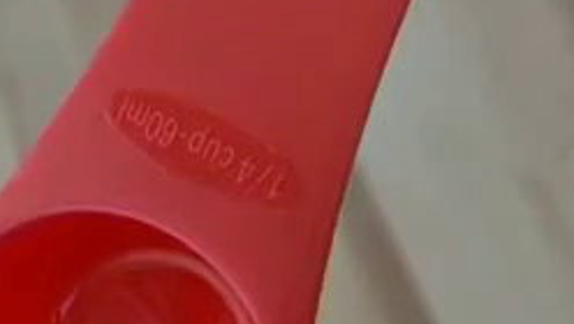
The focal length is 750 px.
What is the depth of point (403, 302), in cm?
28.3
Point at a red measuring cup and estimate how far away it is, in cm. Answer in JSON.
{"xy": [126, 283], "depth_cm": 12.4}
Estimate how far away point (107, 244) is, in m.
0.120
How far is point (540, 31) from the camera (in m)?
0.276
